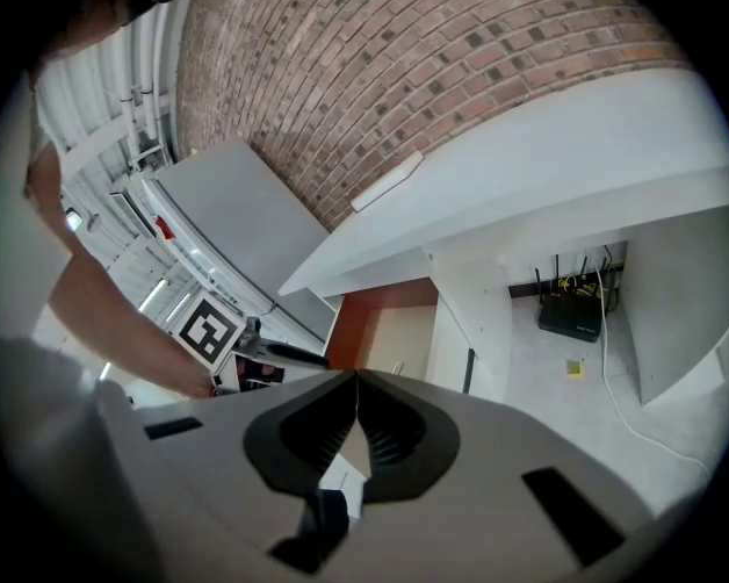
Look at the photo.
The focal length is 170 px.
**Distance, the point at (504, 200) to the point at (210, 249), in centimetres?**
85.0 cm

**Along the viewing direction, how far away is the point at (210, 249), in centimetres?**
55.5 cm

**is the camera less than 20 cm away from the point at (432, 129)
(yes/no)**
no

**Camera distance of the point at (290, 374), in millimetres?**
195 mm

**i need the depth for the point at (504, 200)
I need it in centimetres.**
6.7 cm

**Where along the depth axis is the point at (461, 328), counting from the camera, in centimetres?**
26.4 cm

